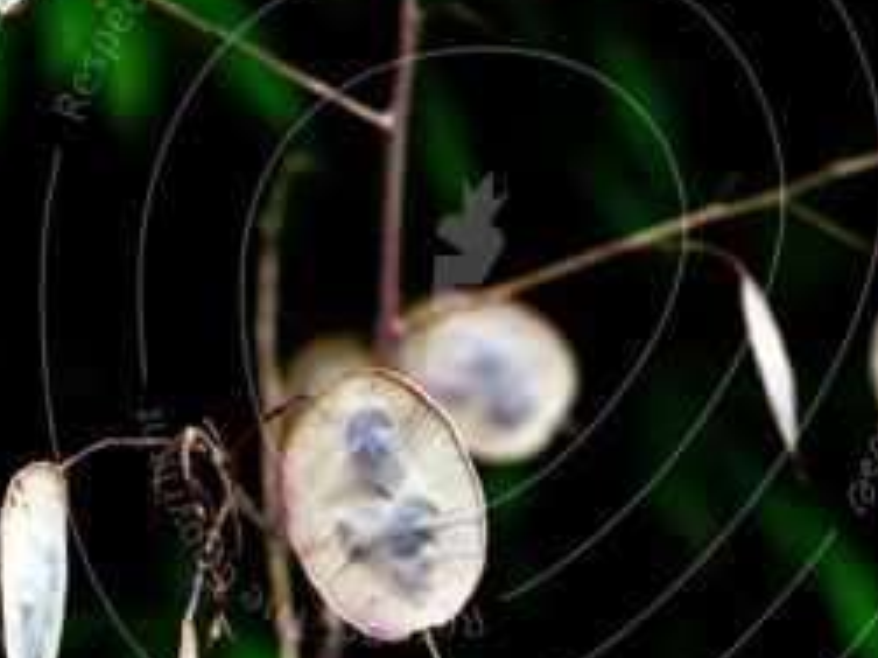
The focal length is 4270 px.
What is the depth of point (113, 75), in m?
0.98
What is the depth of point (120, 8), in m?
0.96
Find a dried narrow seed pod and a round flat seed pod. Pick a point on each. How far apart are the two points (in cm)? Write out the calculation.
Dried narrow seed pod: pixel (33, 589), depth ≈ 59.9 cm
Round flat seed pod: pixel (383, 505), depth ≈ 59.0 cm
Difference in the image plane ≈ 5.1 cm
Depth difference = 59.9 − 59.0 = 0.9 cm
Straight-line distance = √(difference in the image plane² + depth difference²) = √(5.1² + 0.9²) = 5.2 cm
